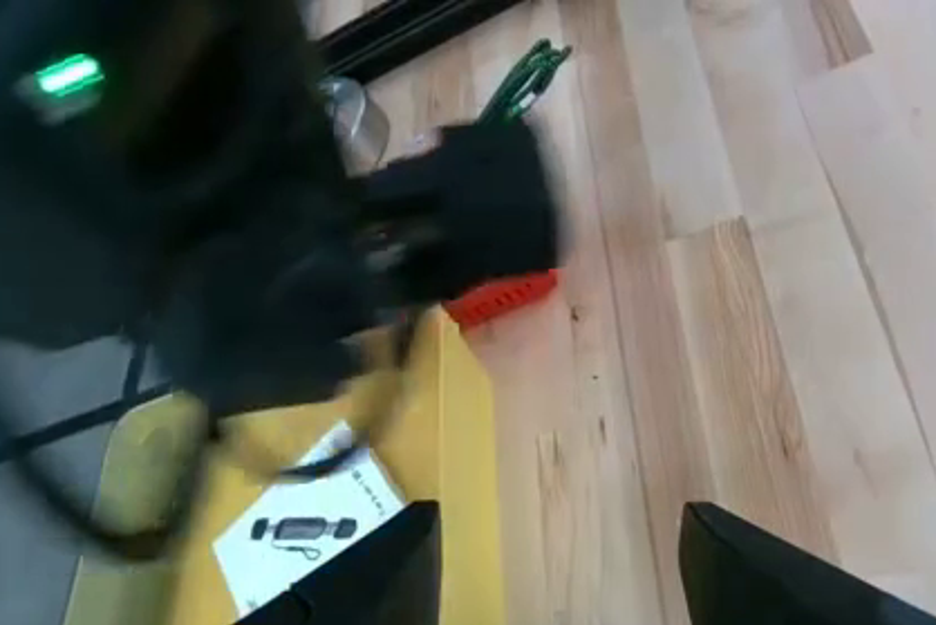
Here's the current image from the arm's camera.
distance, fingertips to the red basket at pixel (x=498, y=303): 33.5 centimetres.
